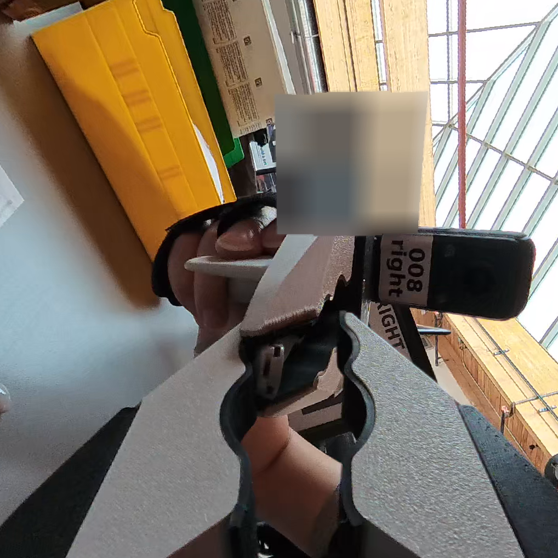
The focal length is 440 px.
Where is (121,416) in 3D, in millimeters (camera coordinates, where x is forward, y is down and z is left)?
(91, 30, 33)

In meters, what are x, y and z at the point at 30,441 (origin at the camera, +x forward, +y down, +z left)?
(0.228, 0.089, 0.130)

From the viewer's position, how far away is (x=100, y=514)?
0.068 meters

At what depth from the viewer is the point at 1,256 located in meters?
0.269

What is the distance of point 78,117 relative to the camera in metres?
0.454

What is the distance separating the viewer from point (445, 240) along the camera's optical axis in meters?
0.234

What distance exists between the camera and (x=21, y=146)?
339 mm

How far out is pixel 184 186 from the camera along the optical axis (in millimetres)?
490

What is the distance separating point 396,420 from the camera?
0.085 m

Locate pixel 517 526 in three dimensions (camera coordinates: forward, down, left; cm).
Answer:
(6.1, 3.9, -3.8)

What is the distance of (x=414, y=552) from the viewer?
58 mm

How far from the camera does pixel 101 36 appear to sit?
421mm
